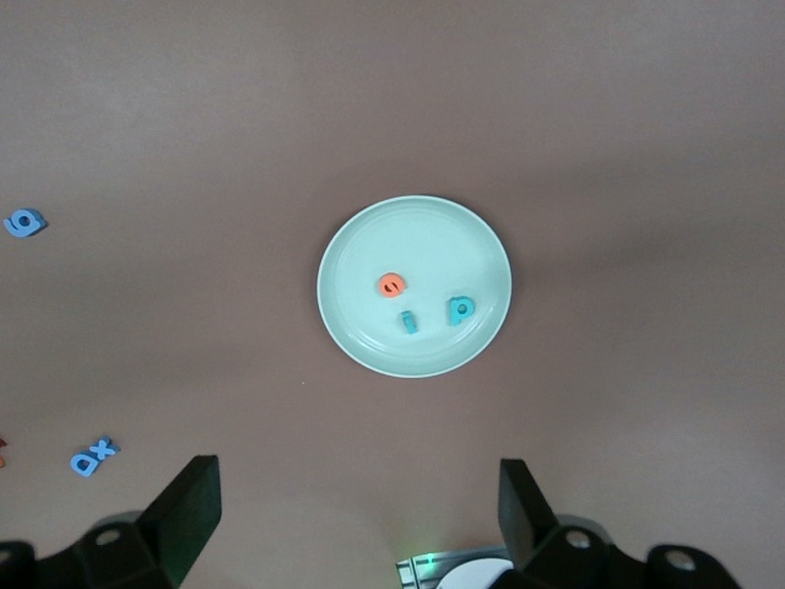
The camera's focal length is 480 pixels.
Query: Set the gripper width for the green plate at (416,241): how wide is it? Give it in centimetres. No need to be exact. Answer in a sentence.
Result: Side to side, the width of the green plate at (416,241) is about 20 cm.
